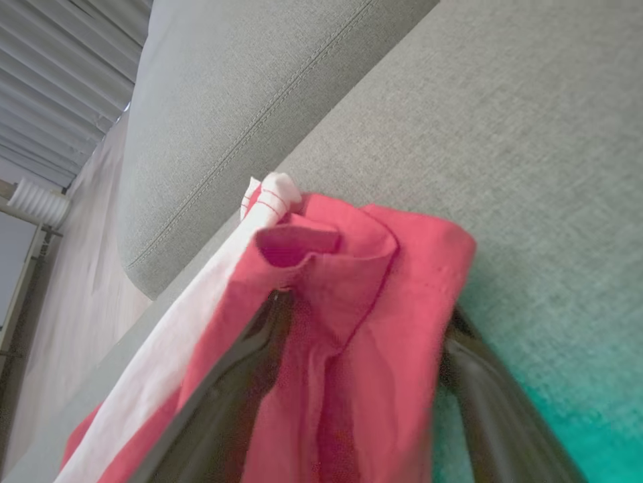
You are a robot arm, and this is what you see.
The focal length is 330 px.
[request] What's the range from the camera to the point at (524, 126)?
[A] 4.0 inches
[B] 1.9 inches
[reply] A
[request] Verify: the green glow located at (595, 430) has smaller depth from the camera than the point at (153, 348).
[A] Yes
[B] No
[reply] A
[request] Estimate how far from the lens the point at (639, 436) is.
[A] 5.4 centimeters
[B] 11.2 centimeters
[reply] A
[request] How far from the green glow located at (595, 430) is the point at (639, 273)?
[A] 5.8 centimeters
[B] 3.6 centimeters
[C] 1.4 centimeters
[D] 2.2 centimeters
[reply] B
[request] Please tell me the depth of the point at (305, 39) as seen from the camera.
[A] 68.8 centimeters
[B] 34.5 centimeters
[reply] B
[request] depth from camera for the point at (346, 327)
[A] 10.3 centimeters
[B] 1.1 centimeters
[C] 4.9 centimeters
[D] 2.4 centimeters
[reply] A
